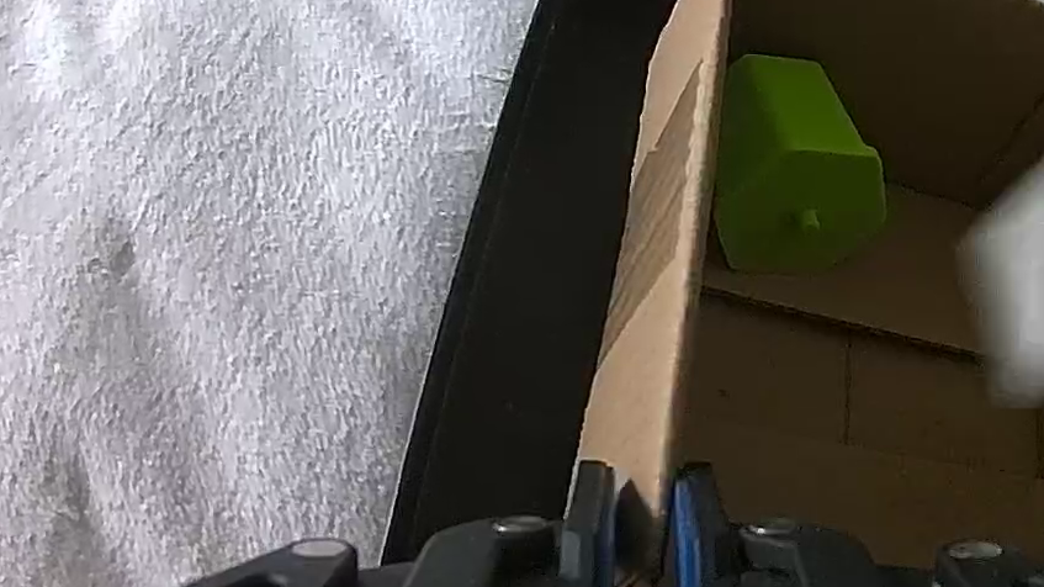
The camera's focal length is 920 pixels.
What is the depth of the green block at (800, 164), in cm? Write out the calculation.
Physical size ≈ 6.6 cm
Edge pixels: (800, 59), (800, 271)
Size in pixels = 271 - 59 = 212 px
Distance = focal length × physical size / size in pixels = 920 × 6.6 / 212 = 28.6 cm
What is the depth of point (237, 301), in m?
0.25
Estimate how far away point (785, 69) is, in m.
0.28
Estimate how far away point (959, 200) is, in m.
0.33
